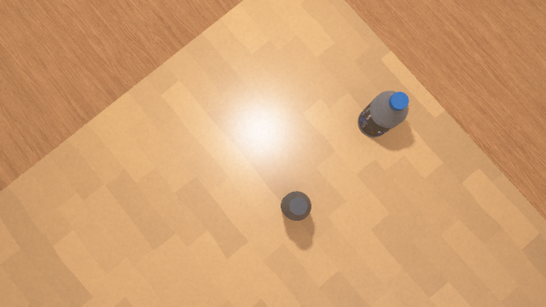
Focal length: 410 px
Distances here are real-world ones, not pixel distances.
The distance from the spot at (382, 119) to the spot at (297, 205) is 22 cm.
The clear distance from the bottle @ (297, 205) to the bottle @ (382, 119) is 18 cm.
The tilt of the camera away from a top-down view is 7°.
